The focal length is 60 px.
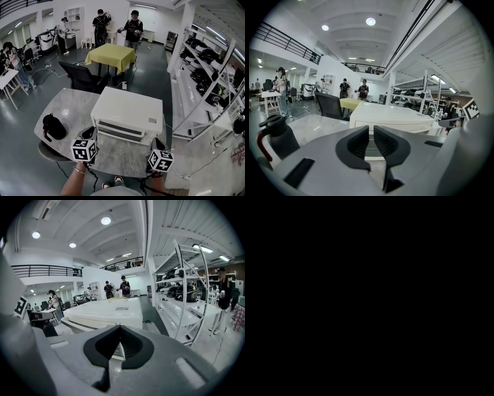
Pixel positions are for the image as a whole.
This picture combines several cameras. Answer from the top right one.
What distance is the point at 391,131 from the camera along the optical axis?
0.08m

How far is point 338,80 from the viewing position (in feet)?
11.70

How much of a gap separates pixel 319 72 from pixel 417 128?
5437mm

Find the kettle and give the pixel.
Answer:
[277, 135]

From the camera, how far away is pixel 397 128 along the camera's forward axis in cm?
18.5

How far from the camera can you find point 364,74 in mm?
5107

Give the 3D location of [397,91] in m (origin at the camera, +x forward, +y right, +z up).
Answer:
(2.286, 1.093, 0.264)

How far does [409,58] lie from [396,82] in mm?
3144

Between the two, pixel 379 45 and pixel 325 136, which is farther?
pixel 379 45

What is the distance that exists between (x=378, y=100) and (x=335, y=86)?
4.26 metres

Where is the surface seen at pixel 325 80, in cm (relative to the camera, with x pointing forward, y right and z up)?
(337.6, -330.8, 126.9)

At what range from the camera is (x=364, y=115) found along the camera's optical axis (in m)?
0.18

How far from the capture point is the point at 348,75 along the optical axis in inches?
145.31

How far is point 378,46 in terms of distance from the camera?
4214 millimetres

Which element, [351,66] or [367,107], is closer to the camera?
[367,107]

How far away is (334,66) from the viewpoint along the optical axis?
11.259 feet

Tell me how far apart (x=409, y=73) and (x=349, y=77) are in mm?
3906

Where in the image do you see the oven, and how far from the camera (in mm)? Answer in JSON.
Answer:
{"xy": [391, 116], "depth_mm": 201}

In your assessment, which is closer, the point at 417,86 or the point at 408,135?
the point at 408,135
